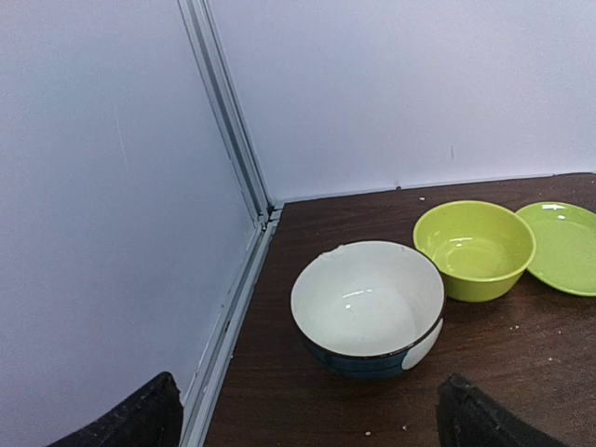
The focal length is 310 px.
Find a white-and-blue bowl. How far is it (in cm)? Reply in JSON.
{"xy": [369, 306], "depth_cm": 25.3}
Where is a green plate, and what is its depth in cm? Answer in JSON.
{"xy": [563, 247], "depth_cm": 26.7}
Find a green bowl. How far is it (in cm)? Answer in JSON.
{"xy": [473, 247], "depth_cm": 29.1}
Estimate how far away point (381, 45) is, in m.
0.358
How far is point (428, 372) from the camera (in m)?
0.213
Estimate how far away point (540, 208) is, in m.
0.308
